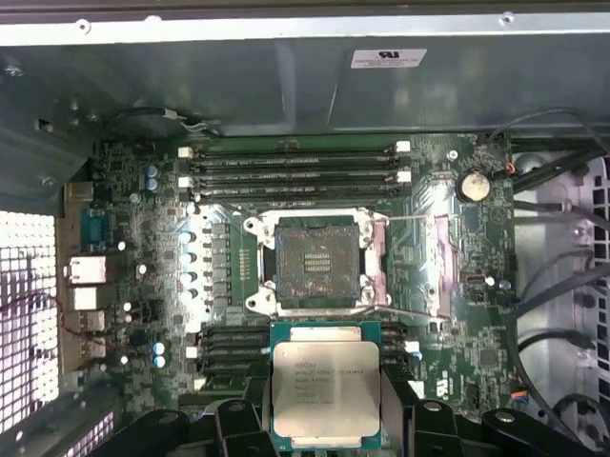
nearer of the dark square socket and the cpu - The cpu.
the dark square socket grasp width - 0.058 m.
